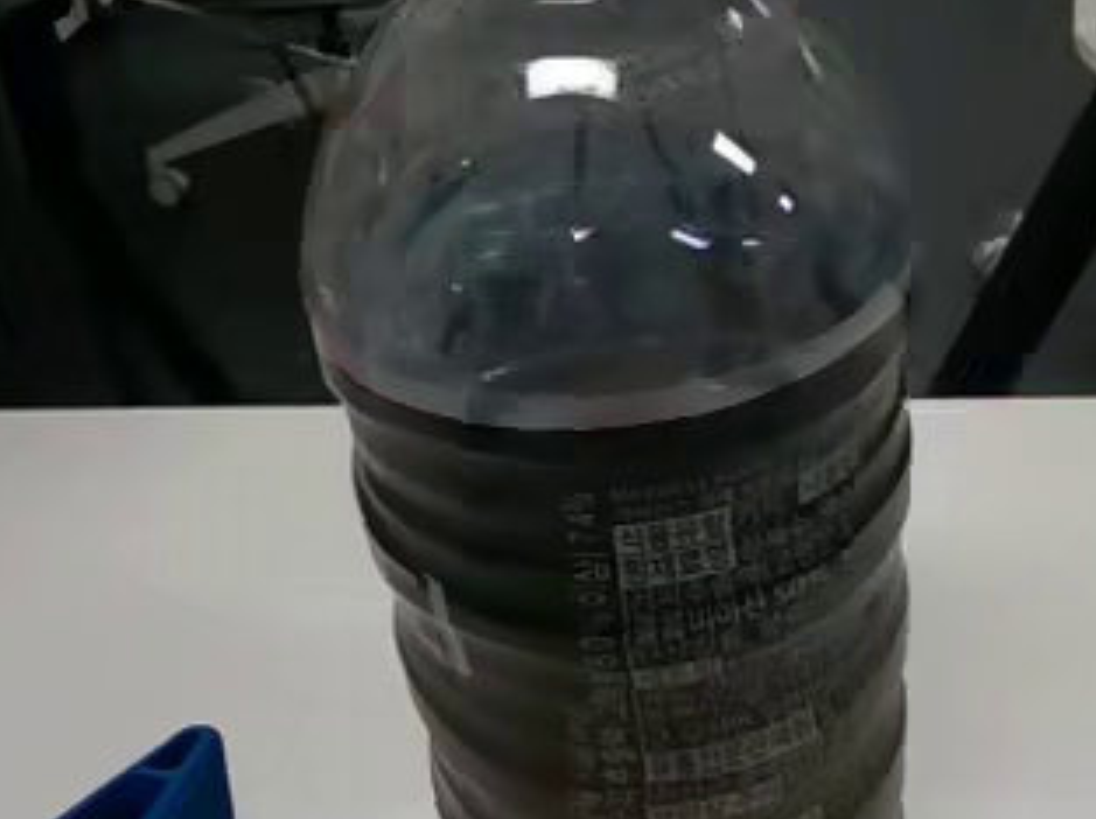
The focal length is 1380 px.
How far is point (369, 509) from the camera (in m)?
0.156
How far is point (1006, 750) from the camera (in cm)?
24.5
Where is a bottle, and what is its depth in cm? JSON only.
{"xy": [611, 309], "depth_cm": 12.7}
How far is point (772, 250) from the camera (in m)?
0.131
